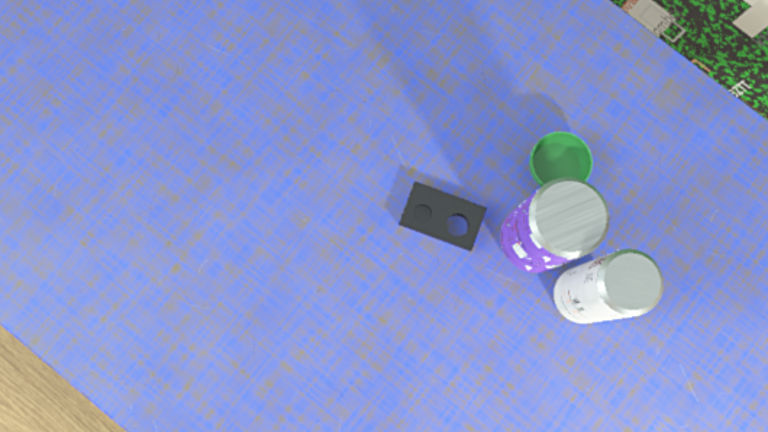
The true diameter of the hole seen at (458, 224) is 22 millimetres.
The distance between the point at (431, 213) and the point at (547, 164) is 122 millimetres.
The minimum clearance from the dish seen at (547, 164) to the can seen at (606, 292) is 69 millimetres.
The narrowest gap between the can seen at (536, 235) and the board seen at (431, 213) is 20 millimetres.
